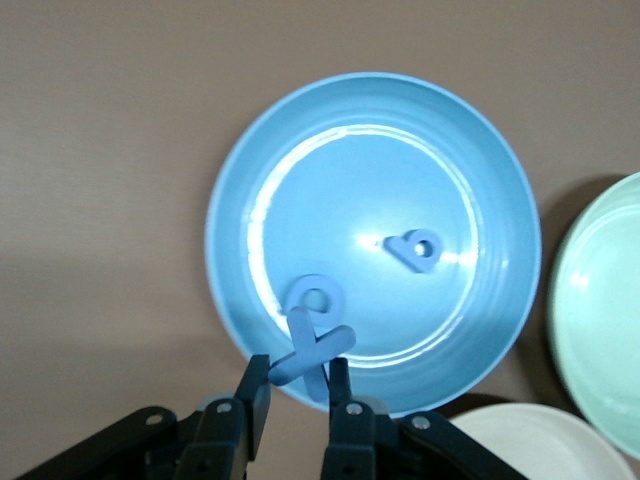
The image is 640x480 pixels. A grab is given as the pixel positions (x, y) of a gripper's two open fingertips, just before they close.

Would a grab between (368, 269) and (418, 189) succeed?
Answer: No

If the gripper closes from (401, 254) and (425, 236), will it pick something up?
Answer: No

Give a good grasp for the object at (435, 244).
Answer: [[383, 263], [442, 228]]

